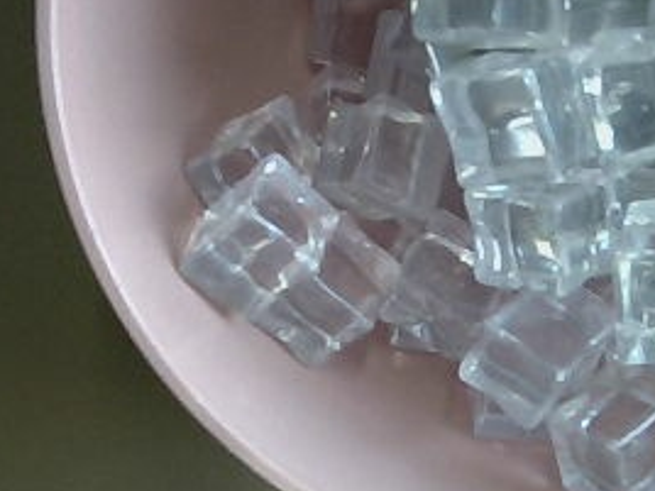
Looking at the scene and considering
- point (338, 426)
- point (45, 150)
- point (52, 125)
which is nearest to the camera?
point (52, 125)

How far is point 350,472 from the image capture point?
0.727 ft

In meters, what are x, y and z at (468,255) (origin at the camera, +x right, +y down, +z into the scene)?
(0.030, 0.002, 0.237)

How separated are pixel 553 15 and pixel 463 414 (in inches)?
3.83

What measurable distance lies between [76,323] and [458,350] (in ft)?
0.370

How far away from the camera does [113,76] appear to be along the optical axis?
21.8 cm

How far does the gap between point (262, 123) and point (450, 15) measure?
5.8 centimetres

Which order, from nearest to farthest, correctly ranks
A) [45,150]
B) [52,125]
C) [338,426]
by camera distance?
[52,125] < [338,426] < [45,150]

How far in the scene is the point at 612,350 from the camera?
21.6 centimetres

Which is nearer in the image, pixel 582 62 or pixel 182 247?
pixel 582 62

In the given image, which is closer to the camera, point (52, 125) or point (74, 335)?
point (52, 125)

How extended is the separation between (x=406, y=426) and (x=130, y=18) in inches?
4.11

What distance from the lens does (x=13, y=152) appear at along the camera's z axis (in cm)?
30.2

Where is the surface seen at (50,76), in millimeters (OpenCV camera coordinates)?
(-48, -29, 198)

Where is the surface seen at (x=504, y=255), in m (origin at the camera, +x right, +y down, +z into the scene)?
(0.034, 0.002, 0.215)

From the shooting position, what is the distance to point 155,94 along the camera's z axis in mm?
236

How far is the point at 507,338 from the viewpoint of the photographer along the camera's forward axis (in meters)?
0.221

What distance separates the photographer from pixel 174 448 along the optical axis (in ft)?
1.020

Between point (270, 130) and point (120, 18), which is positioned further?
point (270, 130)

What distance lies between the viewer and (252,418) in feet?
0.707

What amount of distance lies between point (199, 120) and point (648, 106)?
0.101m

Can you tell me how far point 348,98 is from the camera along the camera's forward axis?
10.25 inches
